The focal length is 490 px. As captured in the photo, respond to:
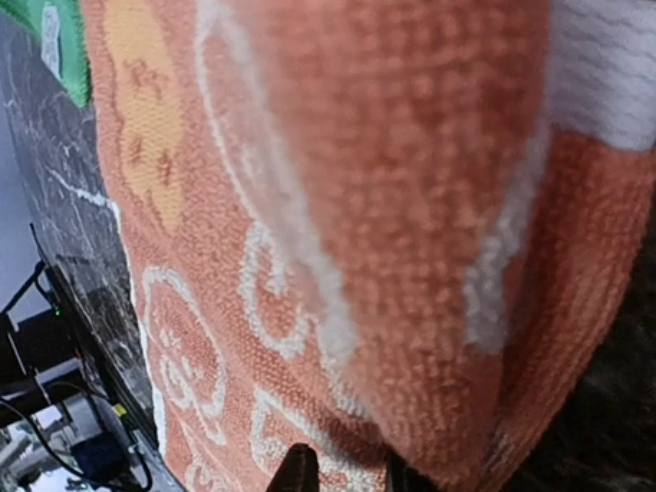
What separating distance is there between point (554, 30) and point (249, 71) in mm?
40

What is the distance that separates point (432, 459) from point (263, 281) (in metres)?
0.044

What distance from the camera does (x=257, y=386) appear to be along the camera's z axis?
111mm

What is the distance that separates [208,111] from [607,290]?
0.230 feet

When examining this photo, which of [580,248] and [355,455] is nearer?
[580,248]

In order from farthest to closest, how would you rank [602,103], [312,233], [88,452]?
[88,452], [312,233], [602,103]

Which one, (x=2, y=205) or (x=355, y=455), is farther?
(x=2, y=205)

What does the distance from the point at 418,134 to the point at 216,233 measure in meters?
0.060

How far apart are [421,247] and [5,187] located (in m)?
0.694

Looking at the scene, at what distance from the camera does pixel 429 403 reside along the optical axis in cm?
6.3

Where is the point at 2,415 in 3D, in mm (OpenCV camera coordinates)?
(-541, 288, 665)

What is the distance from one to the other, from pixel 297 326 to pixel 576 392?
0.158 ft

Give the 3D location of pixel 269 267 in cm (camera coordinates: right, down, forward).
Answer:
(-1.1, 0.4, 8.8)

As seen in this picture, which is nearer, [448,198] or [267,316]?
[448,198]

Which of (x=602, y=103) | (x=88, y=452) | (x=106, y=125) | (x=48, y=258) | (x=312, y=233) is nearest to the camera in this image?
(x=602, y=103)

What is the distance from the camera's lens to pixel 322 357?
86mm

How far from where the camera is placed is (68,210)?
31.0cm

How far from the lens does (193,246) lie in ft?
0.360

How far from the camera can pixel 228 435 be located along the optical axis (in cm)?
14.1

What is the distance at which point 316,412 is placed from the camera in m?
0.095

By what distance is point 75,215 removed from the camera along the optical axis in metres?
0.293

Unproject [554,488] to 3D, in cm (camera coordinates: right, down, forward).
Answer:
(3.8, 4.2, 7.2)

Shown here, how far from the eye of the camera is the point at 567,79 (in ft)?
0.148
